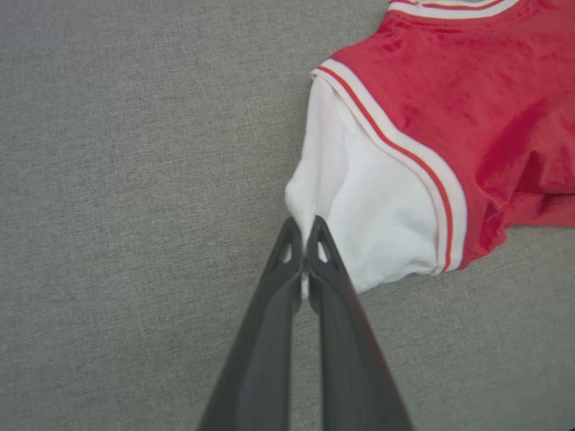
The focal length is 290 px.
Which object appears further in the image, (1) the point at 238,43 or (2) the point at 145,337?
(1) the point at 238,43

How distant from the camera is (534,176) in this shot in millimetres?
156

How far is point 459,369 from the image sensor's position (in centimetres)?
17.3

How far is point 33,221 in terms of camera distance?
16.3cm

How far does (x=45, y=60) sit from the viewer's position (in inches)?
7.02

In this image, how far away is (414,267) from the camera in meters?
0.159

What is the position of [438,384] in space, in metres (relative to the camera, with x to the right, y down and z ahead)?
(0.090, 0.101, 0.172)

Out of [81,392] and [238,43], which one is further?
[238,43]

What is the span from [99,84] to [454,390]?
0.286 m

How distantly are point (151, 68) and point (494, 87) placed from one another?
21.6 cm

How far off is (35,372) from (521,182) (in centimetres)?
29.0

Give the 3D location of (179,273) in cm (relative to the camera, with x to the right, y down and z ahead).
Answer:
(-6.0, 3.2, 16.4)

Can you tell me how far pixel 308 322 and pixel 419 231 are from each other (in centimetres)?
7.9

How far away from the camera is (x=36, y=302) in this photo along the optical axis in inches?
6.21

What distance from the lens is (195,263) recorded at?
165mm

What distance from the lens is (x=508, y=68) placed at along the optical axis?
0.181 meters

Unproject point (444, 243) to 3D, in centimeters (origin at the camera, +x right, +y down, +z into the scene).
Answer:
(8.4, 1.5, 15.5)

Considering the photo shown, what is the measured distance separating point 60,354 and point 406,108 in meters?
0.242

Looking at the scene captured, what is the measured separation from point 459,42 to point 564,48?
76mm

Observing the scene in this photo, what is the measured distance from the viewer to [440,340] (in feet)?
0.568
